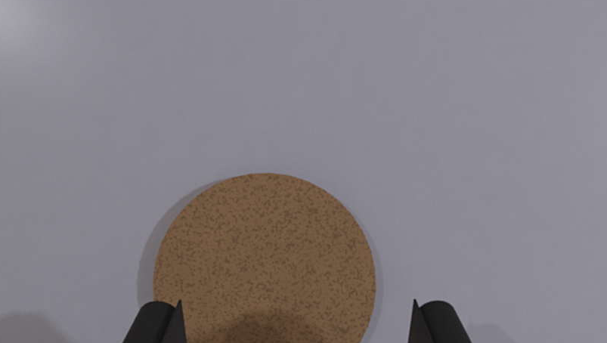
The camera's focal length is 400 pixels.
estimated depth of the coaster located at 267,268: 15.7 cm
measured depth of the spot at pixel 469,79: 16.5 cm
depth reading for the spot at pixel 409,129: 16.4 cm
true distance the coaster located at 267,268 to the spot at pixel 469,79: 11.2 cm
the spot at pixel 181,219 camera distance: 15.8 cm
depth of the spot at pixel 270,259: 15.7 cm
